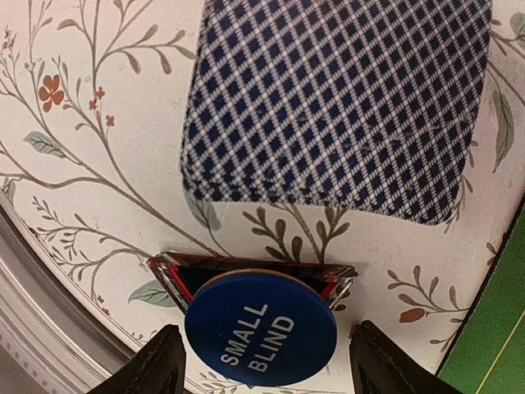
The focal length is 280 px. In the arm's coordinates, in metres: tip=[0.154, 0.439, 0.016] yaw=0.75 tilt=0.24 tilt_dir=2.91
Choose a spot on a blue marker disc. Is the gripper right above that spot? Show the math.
Blue marker disc: at (261, 328)
Going straight down, the gripper lands at: (267, 338)
Gap right in the picture ≈ -0.001 m
Gap up in the picture ≈ 0.014 m
Picture right, in the arm's axes = (cos(yaw), sin(yaw)) = (cos(0.75), sin(0.75)) = (0.732, 0.682)
Picture up, in the arm's axes = (-sin(yaw), cos(yaw)) = (-0.682, 0.732)
Move = gap right * picture right + gap up * picture up = -0.001 * (0.732, 0.682) + 0.014 * (-0.682, 0.732) = (-0.010, 0.010) m
Target = tip + move = (0.154, 0.439) + (-0.010, 0.010) = (0.144, 0.449) m
Length of the move = sqrt((-0.010)^2 + 0.010^2) = 0.014 m
Lined up (within 0.02 m)? 0.014 < 0.02, so yes
